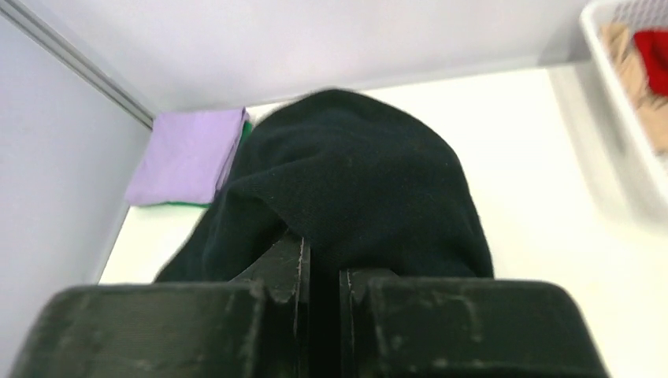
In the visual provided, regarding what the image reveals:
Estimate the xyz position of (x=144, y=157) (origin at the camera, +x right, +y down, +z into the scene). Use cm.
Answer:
(-42.1, -7.3, 74.3)

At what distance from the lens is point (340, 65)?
26.14 inches

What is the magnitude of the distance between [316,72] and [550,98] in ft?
1.387

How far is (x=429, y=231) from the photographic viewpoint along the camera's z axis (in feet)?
0.361

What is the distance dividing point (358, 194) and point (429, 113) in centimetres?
54.8

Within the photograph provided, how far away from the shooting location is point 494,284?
0.114 ft

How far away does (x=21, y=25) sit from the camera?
63.8 cm

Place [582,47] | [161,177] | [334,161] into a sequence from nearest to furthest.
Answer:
1. [334,161]
2. [582,47]
3. [161,177]

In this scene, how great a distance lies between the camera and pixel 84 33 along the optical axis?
66.5cm

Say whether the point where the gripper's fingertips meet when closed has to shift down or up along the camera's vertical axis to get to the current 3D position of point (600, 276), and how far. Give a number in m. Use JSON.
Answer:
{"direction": "down", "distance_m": 0.090}

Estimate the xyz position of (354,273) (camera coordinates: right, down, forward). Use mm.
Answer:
(5, 22, 88)

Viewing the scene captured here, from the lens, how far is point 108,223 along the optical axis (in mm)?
781

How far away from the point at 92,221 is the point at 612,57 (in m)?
1.003

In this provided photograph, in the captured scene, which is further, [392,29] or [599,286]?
[392,29]

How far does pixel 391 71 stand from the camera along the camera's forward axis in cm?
66.2

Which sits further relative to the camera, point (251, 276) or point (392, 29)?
point (392, 29)

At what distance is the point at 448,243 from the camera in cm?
11.2

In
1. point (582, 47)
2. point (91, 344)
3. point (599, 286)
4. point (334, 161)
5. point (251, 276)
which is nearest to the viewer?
point (91, 344)

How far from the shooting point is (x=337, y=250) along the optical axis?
99 mm

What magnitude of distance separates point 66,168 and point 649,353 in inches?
39.04

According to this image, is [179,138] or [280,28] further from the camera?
[179,138]

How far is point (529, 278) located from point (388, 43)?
44.2cm

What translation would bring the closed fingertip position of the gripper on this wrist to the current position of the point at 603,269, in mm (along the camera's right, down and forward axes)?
(337, 82, 271)

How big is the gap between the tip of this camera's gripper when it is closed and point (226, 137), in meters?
0.584

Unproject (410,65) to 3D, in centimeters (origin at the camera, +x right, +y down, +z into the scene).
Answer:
(14.0, -23.6, 64.4)

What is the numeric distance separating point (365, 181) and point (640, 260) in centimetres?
48.2

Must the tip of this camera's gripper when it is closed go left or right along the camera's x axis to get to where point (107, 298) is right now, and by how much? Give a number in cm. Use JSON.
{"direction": "left", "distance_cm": 1.9}
